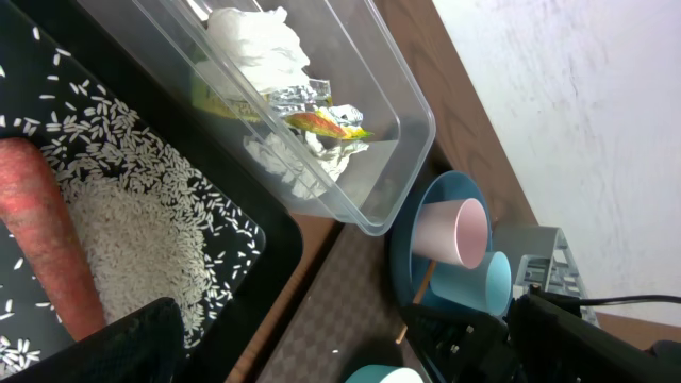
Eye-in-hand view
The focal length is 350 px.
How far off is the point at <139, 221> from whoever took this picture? 0.229 metres
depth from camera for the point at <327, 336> 0.341 metres
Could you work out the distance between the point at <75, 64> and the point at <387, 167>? 0.232 metres
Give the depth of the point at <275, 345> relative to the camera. 0.303 metres
